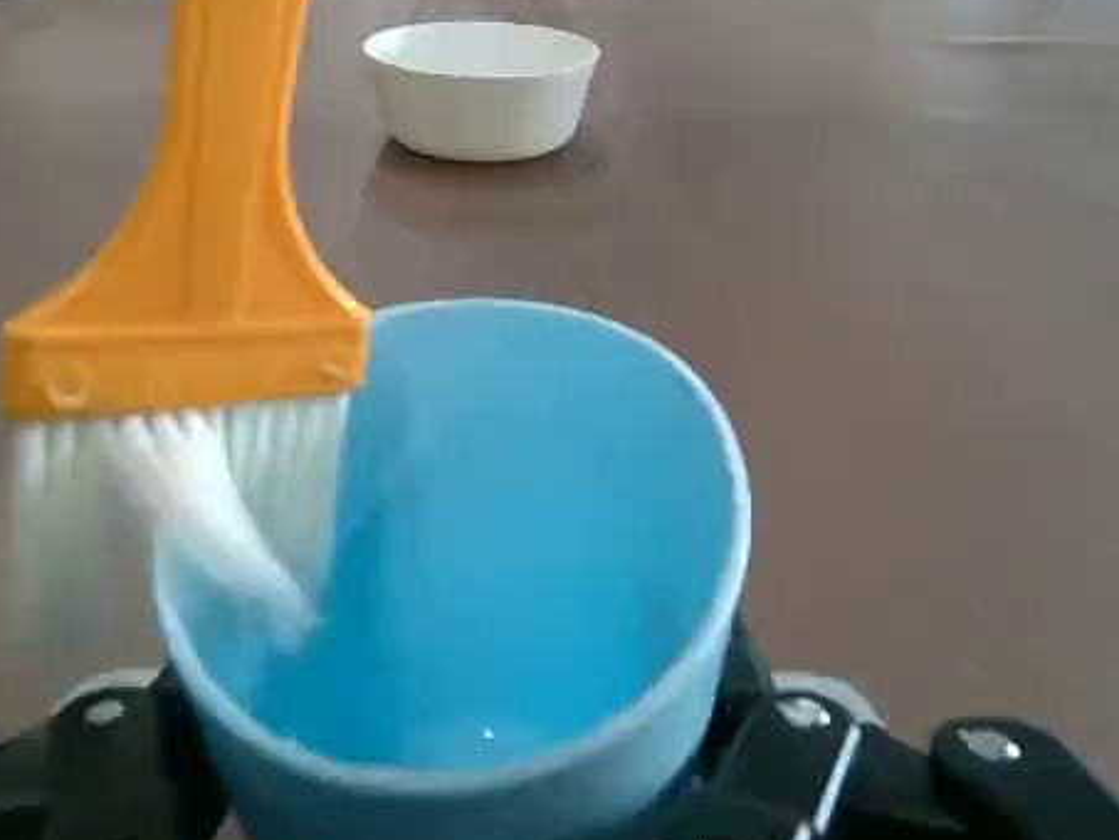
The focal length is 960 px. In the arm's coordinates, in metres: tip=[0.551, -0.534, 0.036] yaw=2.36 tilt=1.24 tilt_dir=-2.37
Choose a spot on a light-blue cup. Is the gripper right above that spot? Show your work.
Light-blue cup: pixel (497, 695)
Spot straight below the gripper: (487, 606)
Gap right in the picture: about 0.002 m
Gap up in the picture: about -0.001 m
Picture right, in the arm's axes = (cos(yaw), sin(yaw)) = (cos(2.36), sin(2.36)) = (-0.710, 0.704)
Picture up, in the arm's axes = (-sin(yaw), cos(yaw)) = (-0.704, -0.710)
Move = gap right * picture right + gap up * picture up = 0.002 * (-0.710, 0.704) + (-0.001) * (-0.704, -0.710) = (-0.001, 0.002) m
New position = tip + move = (0.551, -0.534) + (-0.001, 0.002) = (0.550, -0.532) m
Length of the move = sqrt((-0.001)^2 + 0.002^2) = 0.002 m
Lined up (within 0.02 m)? 0.002 < 0.02, so yes
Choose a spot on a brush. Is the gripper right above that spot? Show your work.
Brush: pixel (184, 374)
Spot straight below the gripper: (487, 606)
Gap right in the picture: about -0.033 m
Gap up in the picture: about -0.023 m (measured in the arm's xy plane; from this camera angle, the point appears above the landing spot)
Picture right, in the arm's axes = (cos(yaw), sin(yaw)) = (cos(2.36), sin(2.36)) = (-0.710, 0.704)
Picture up, in the arm's axes = (-sin(yaw), cos(yaw)) = (-0.704, -0.710)
Move = gap right * picture right + gap up * picture up = -0.033 * (-0.710, 0.704) + (-0.023) * (-0.704, -0.710) = (0.040, -0.007) m
New position = tip + move = (0.551, -0.534) + (0.040, -0.007) = (0.591, -0.541) m
Length of the move = sqrt(0.040^2 + (-0.007)^2) = 0.041 m
Lined up (within 0.02 m)? 0.041 >= 0.02, so no
